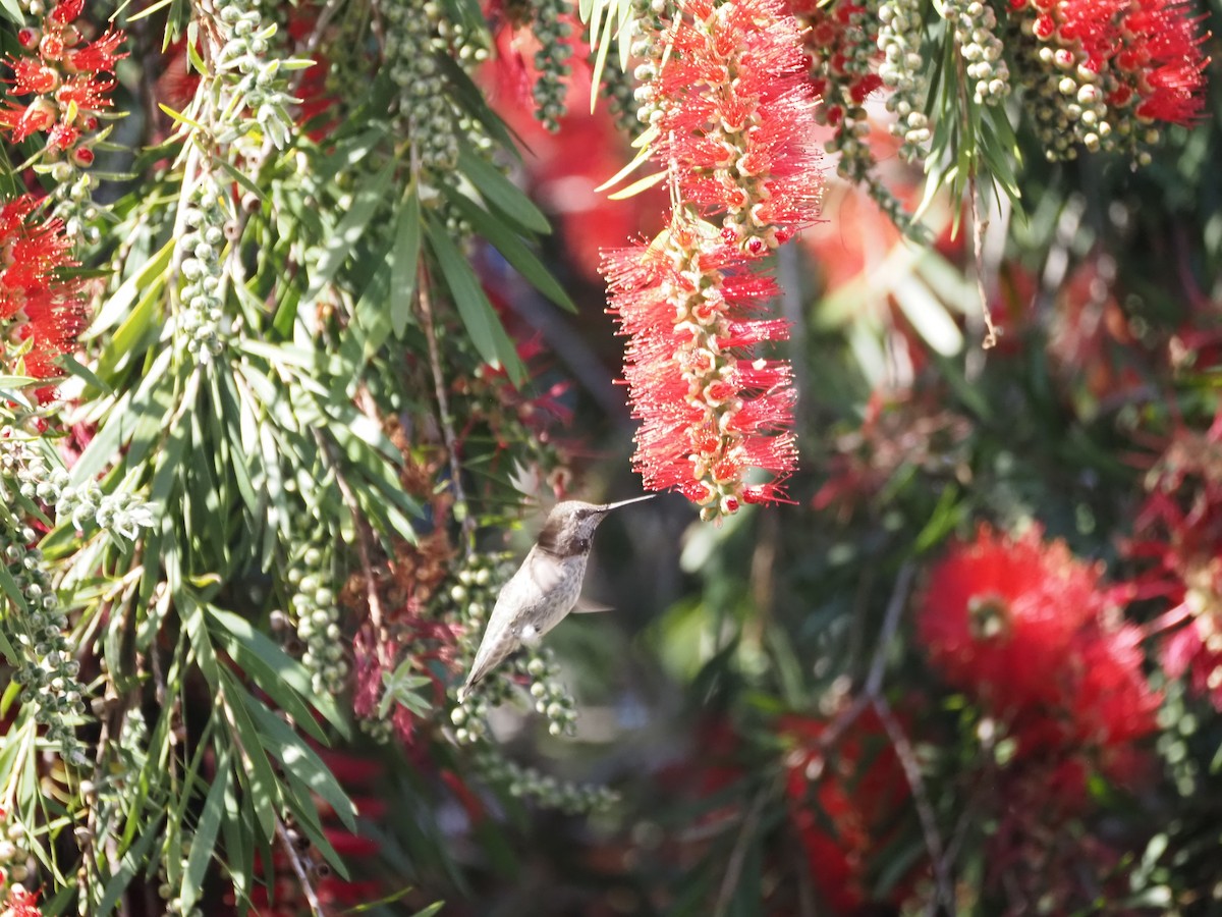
1. Actual length of the hummingbird at (542,585), please. Answer in cm.
10.1 cm
2. Planning a pinch grasp: is the red bottlebrush flower at (699,375) narrower than the 3 cm finger gap? Write 1 for yes and 0 for no.
0
3. how long the red bottlebrush flower at (699,375) in real life
Answer in cm.
8.3 cm
4. the red bottlebrush flower at (699,375) vs the dried brown stem at (445,411), which is further away
the dried brown stem
